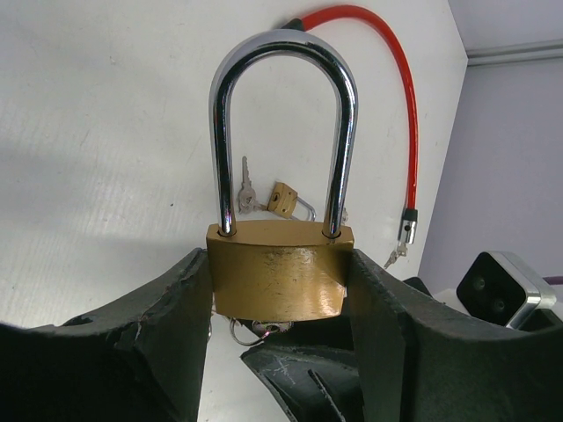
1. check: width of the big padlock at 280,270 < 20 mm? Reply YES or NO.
NO
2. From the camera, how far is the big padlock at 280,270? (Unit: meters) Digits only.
0.129
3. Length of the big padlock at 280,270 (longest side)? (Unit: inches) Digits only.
4.1
